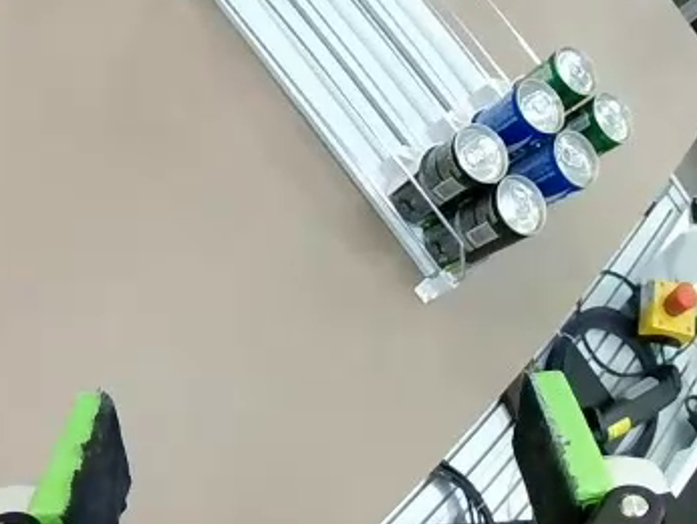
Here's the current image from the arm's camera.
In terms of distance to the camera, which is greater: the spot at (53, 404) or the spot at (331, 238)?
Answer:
spot at (331, 238)
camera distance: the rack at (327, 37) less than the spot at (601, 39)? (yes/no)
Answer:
Yes.
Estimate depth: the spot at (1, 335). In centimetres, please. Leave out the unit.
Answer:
50.5
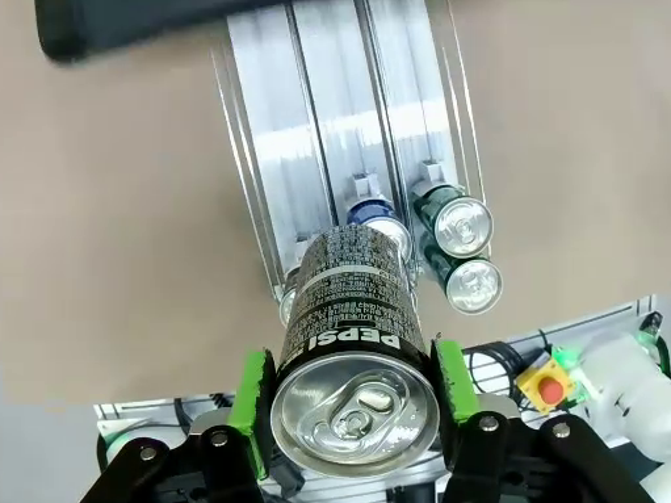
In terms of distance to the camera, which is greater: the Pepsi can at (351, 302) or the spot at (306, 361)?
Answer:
Pepsi can at (351, 302)
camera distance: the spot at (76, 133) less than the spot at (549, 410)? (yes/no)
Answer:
Yes.
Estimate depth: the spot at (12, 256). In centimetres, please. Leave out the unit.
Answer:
54.3
